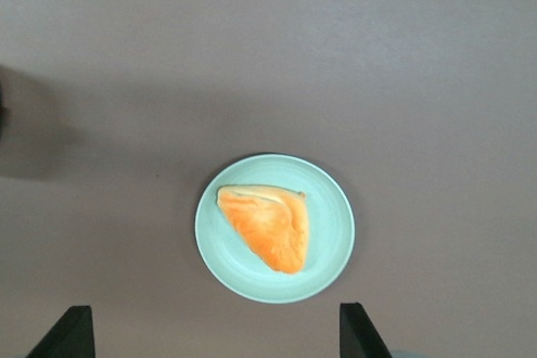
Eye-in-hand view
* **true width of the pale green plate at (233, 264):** 0.201 m
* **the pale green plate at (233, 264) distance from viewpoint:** 0.552 m
